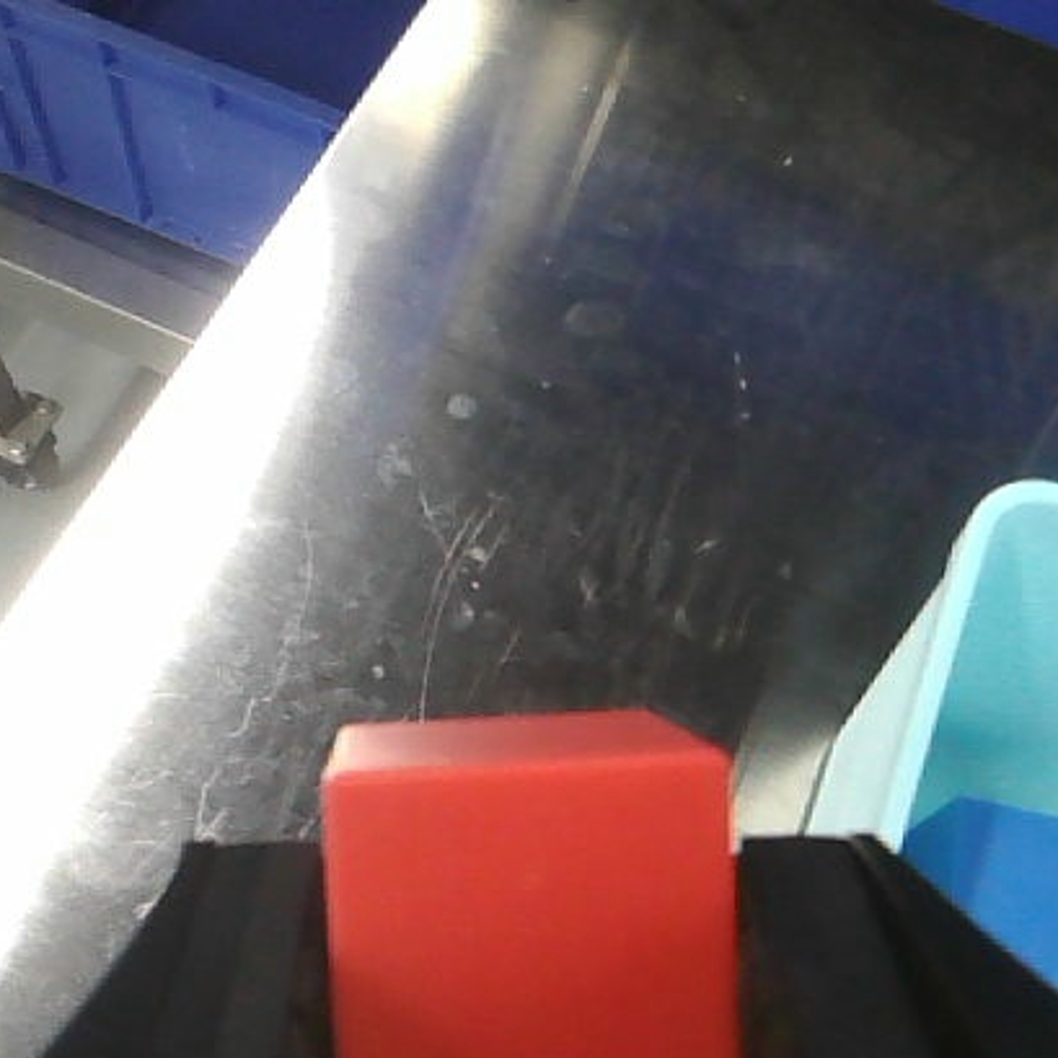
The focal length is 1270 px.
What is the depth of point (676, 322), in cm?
33.8
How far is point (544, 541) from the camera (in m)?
0.307
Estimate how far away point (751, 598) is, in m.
0.305
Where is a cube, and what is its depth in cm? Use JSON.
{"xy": [531, 958], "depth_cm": 10.3}
